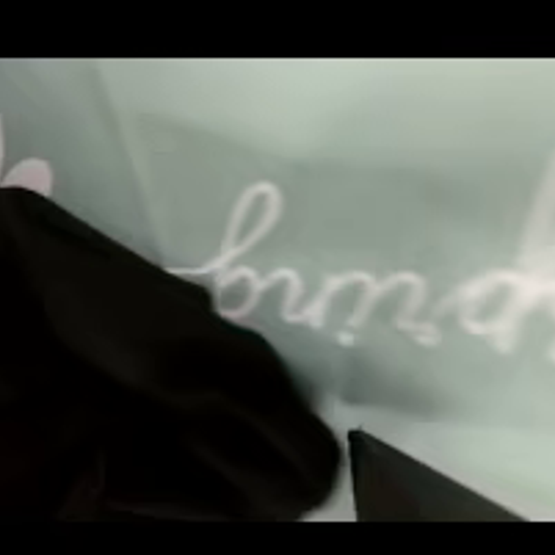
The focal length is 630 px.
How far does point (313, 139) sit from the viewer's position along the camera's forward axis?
142 mm

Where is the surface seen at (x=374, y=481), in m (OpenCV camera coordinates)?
(0.026, 0.056, 0.171)

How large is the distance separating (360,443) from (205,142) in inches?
3.75

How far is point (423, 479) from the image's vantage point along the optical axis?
0.15 m

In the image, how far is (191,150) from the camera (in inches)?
6.22

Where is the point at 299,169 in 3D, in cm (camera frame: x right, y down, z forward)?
(0.5, -2.5, 14.8)

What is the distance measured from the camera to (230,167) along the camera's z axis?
0.510ft

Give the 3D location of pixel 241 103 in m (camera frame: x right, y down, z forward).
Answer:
(-0.008, -0.039, 0.146)

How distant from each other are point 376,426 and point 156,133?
9.9 cm

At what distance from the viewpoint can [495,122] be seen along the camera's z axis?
125 mm

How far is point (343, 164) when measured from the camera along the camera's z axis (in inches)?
5.60

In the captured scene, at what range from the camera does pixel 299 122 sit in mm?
142

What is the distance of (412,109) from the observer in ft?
0.43

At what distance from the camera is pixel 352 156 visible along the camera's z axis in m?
0.14

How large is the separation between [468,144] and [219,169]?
0.192 ft

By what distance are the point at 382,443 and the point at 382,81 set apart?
101 millimetres
